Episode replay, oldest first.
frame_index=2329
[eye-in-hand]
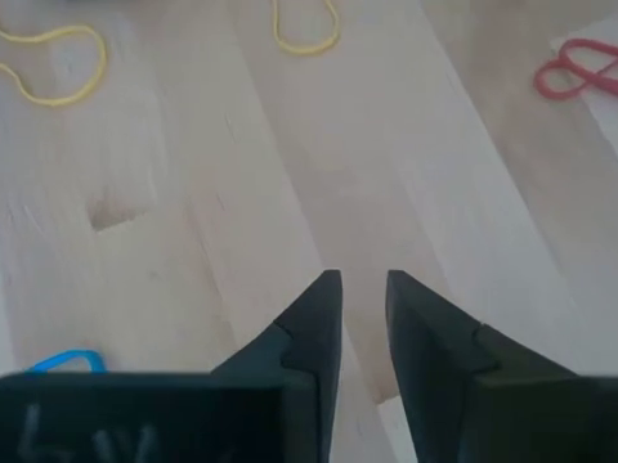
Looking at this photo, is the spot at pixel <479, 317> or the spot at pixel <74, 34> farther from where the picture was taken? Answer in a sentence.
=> That would be the spot at pixel <74, 34>.
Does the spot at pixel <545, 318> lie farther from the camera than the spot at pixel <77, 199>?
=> Nope.
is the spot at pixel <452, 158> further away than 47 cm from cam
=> Nope.
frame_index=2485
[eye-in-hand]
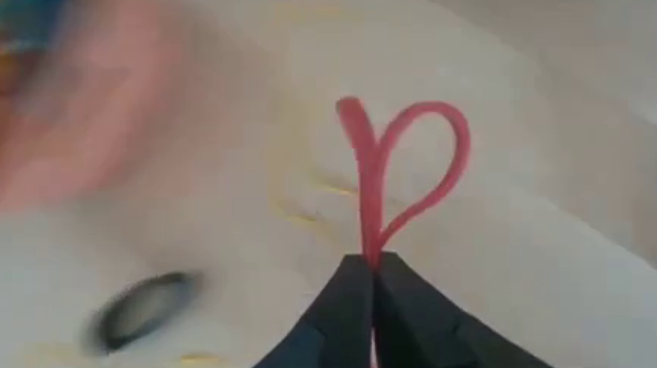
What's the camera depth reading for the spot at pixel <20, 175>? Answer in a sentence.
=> That's 20.1 cm.
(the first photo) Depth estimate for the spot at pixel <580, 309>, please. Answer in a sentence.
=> The spot at pixel <580, 309> sits about 16.9 cm away.
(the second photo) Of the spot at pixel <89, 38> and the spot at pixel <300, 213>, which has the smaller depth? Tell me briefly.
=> The spot at pixel <89, 38>, I think.
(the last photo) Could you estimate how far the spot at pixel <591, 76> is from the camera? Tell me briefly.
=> Close to 21.0 cm.
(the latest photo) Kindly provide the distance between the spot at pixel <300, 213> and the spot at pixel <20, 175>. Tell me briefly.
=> Roughly 12.2 cm in a straight line.
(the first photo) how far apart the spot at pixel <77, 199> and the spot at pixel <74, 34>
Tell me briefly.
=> About 9.4 cm apart.
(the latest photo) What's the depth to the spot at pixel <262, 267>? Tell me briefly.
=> About 24.2 cm from the camera.
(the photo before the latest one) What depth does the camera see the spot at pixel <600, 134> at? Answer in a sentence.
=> It's roughly 18.5 cm from the lens.
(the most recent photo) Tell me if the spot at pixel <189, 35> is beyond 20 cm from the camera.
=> Yep.
